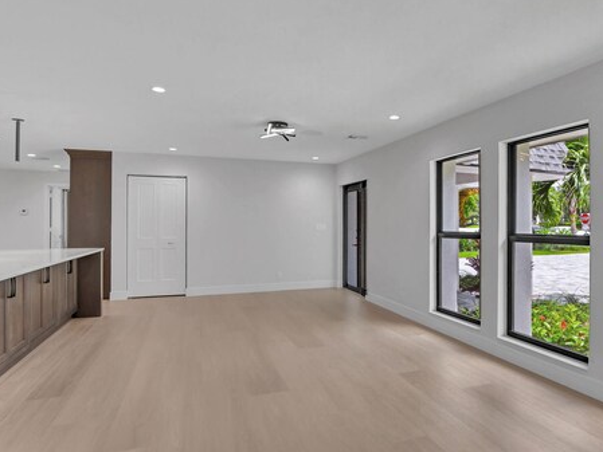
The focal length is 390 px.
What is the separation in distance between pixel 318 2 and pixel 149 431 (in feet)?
9.02

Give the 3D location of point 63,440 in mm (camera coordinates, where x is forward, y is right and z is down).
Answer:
(2530, -1378, 1267)

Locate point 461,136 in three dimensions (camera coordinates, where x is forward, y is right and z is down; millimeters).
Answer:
(4214, 1795, -1005)

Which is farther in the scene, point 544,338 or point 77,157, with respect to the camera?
point 77,157

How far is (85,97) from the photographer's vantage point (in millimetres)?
4079

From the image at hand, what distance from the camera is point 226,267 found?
752 cm

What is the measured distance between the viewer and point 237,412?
2.79m

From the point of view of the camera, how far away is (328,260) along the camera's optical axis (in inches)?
316

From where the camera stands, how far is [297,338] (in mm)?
4503

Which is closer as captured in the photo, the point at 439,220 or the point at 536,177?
the point at 536,177

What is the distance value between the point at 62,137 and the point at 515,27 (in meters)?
5.90

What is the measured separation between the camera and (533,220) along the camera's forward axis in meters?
3.47

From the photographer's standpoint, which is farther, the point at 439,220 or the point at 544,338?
the point at 439,220

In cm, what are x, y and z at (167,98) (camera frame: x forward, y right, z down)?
(401, -127, -124)

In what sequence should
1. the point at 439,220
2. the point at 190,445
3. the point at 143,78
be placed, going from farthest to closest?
the point at 439,220 > the point at 143,78 > the point at 190,445

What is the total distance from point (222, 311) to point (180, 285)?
169 cm

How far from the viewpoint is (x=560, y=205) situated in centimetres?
319

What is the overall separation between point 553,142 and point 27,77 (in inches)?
179

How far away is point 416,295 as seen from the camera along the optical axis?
5117mm

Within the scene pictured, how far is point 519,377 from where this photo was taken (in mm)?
3146

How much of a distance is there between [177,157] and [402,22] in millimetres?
5663

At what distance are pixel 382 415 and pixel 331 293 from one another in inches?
187

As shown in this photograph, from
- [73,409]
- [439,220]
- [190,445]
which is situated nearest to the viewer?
[190,445]
